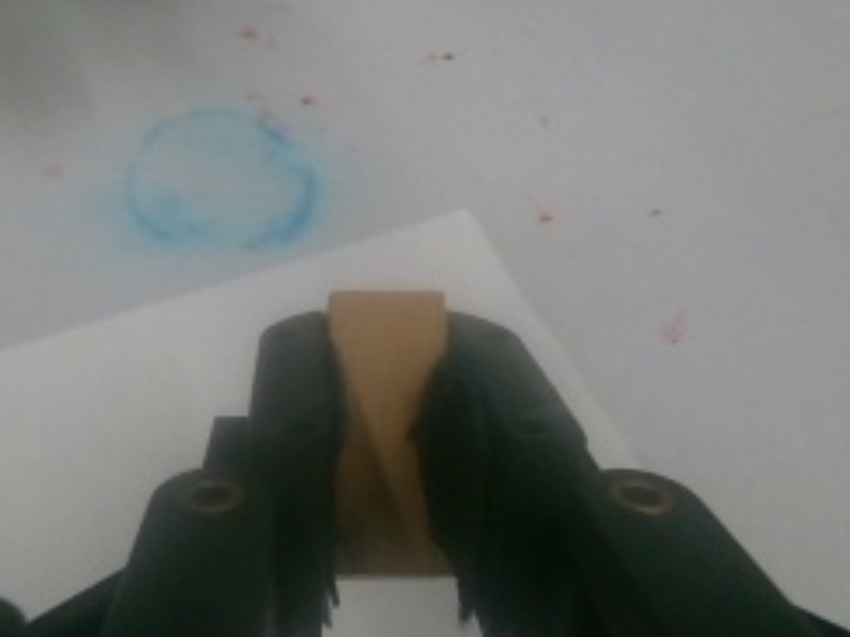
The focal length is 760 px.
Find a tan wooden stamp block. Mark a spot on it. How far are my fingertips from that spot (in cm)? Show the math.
Where the fingertips would meet: at (380, 401), depth ≈ 11.2 cm
Tan wooden stamp block: at (383, 439), depth ≈ 9.3 cm
Ahead = object depth - fingertip depth = 9.3 - 11.2 = -1.9 cm
Right of the fingertips ≈ -0.1 cm
Down from the fingertips ≈ 0.4 cm
Straight-line distance = √(ahead² + right² + down²) = √((-1.9)² + (-0.1)² + 0.4²) = 1.9 cm
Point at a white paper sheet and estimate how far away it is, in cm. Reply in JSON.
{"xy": [89, 446], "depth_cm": 16.4}
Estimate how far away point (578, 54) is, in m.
0.229
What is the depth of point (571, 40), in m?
0.231
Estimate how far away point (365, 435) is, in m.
0.093
